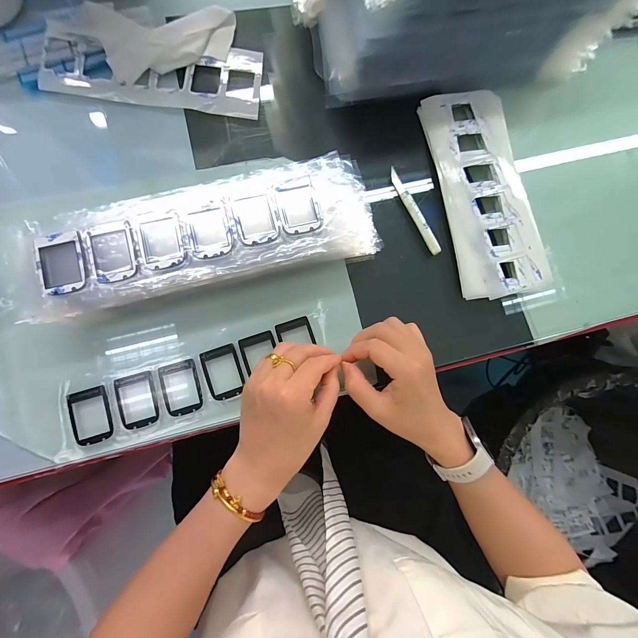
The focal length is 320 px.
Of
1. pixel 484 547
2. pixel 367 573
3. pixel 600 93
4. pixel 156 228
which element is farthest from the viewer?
pixel 600 93

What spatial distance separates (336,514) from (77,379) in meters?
0.275

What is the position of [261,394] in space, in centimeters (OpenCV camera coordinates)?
(-4.5, 5.9, 25.3)

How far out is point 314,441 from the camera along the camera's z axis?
10.73 inches

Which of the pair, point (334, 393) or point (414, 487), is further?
point (414, 487)

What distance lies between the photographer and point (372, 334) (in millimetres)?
308

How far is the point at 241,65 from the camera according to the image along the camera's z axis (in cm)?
37.3

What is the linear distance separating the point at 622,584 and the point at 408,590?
0.842m

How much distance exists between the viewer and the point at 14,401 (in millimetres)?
305

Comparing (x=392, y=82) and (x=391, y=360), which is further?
(x=392, y=82)

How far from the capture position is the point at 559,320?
365mm

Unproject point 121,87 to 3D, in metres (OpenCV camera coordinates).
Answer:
(-0.219, -0.257, 0.357)

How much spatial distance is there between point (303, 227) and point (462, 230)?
0.591 feet

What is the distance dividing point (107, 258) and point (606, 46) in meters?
0.602

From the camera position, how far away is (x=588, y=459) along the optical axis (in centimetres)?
83.4

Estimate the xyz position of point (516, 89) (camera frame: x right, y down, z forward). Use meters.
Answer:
(0.248, -0.289, 0.405)

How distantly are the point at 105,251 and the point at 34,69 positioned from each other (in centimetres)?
26.4

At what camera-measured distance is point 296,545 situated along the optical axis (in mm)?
290

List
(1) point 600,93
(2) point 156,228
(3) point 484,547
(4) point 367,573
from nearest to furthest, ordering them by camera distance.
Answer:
(4) point 367,573 → (2) point 156,228 → (3) point 484,547 → (1) point 600,93

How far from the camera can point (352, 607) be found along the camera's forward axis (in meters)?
0.215

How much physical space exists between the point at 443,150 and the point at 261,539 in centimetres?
47.5

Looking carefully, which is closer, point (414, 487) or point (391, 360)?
point (391, 360)

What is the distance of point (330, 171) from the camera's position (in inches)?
11.81
